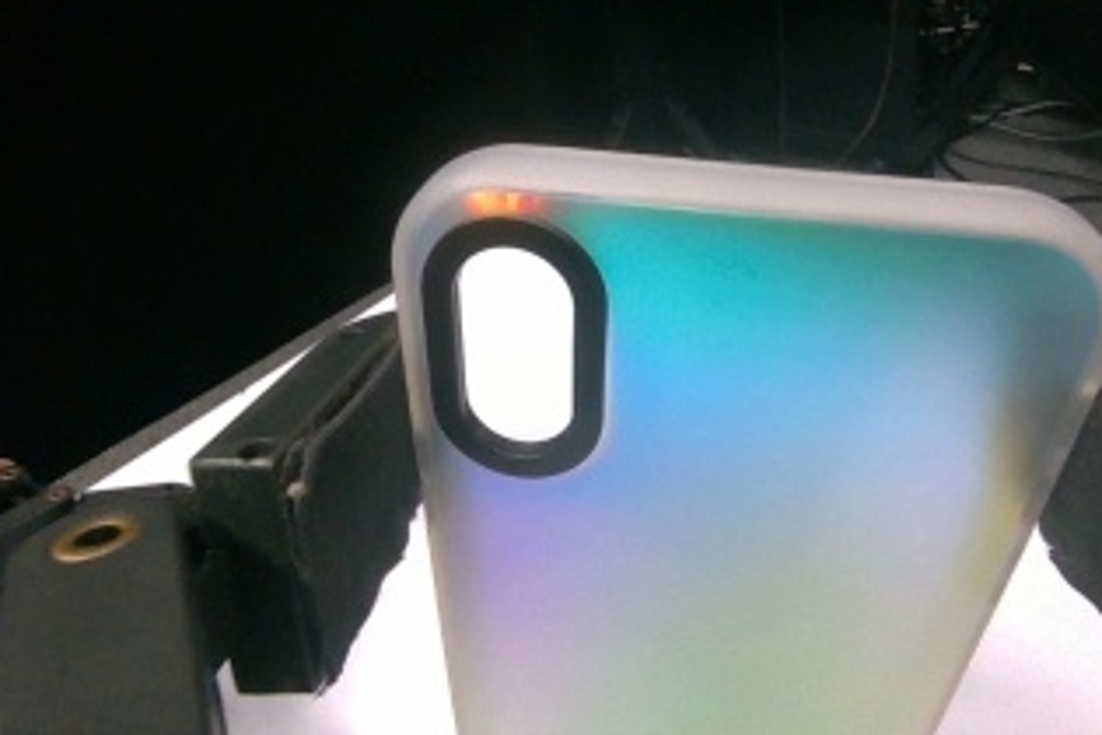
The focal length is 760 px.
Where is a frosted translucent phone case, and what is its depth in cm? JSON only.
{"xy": [739, 579], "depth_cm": 8.9}
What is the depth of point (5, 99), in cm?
73.7
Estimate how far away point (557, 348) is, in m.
0.075
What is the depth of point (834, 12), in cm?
137.7
